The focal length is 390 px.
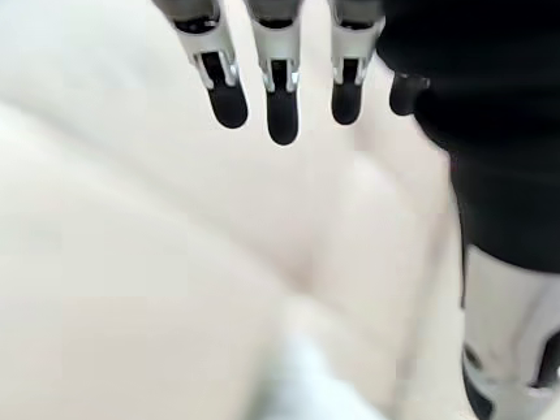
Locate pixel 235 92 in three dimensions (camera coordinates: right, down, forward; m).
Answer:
(-0.017, -0.046, 0.157)

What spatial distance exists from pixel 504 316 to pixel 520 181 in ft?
0.10

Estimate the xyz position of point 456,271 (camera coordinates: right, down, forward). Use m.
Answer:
(0.294, 0.102, 0.629)

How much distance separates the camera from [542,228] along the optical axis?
59mm

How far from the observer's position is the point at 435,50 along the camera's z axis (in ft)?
0.17

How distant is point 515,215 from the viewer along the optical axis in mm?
60

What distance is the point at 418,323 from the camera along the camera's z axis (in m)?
0.61

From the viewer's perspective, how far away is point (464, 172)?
0.205 feet

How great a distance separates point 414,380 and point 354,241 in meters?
0.24

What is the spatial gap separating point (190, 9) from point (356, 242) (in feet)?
1.40

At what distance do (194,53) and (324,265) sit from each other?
35.5 centimetres

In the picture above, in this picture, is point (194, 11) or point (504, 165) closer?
point (504, 165)

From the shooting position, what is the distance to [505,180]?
0.189ft

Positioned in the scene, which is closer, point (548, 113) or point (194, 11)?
point (548, 113)

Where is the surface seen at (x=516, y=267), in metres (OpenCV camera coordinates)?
(0.042, 0.010, 0.065)

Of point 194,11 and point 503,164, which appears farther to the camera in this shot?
point 194,11

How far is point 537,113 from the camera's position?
0.05 m

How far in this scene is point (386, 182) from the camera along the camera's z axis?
0.56 m

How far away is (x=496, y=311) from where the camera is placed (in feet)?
0.24

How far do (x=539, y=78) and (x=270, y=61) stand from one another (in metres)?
0.11

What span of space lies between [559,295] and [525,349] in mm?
17
